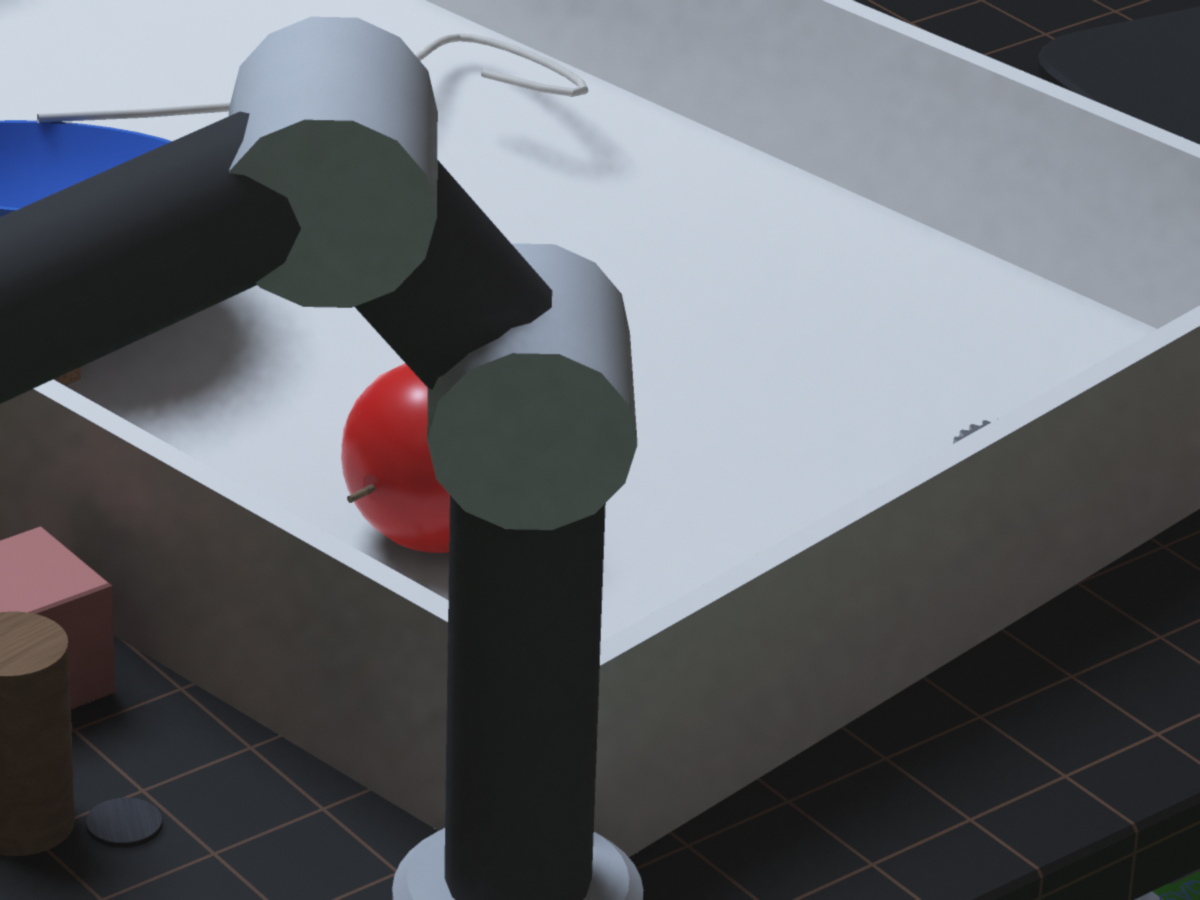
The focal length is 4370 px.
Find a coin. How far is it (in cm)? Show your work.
Pixel: (124, 822)
Edges: (86, 823), (162, 823)
Apparent size = 162 - 86 = 76 px
Actual size ~ 2.2 cm
Distance = focal length * actual size / apparent size = 4370 * 2.2 / 76 = 126.5 cm
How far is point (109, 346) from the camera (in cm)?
105.9
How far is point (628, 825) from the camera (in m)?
1.27
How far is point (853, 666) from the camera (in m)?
1.33
